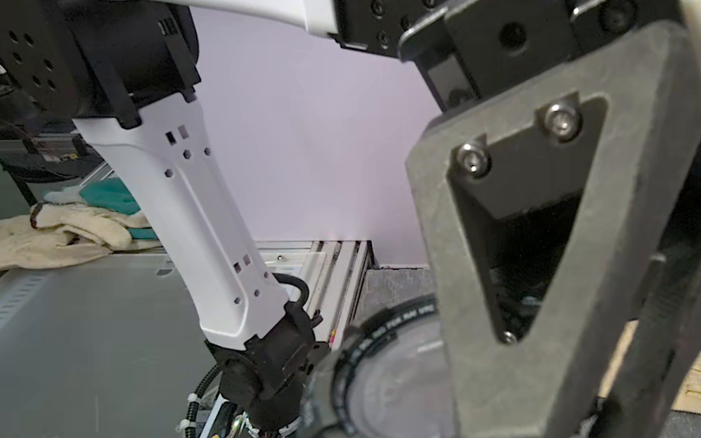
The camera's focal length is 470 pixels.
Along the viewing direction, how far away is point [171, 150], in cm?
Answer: 36.5 centimeters
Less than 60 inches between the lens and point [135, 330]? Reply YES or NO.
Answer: YES
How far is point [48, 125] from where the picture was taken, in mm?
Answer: 343 millimeters
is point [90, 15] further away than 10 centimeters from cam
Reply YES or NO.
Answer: YES
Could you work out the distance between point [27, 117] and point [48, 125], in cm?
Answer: 0.9 centimeters
